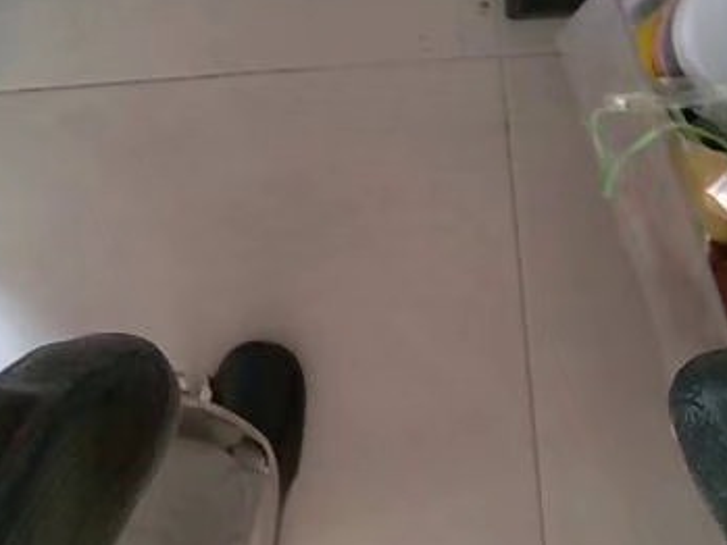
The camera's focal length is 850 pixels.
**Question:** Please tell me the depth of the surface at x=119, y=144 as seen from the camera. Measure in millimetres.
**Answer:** 596 millimetres

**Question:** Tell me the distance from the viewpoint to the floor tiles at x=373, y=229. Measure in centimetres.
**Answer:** 60.9 centimetres

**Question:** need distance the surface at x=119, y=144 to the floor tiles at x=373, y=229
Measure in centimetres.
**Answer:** 19.2 centimetres

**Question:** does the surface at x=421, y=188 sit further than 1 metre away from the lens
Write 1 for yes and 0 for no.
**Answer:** 0

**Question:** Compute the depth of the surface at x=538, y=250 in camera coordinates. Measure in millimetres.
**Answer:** 612 millimetres

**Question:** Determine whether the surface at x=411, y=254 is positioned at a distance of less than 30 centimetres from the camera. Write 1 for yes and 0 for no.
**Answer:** 0

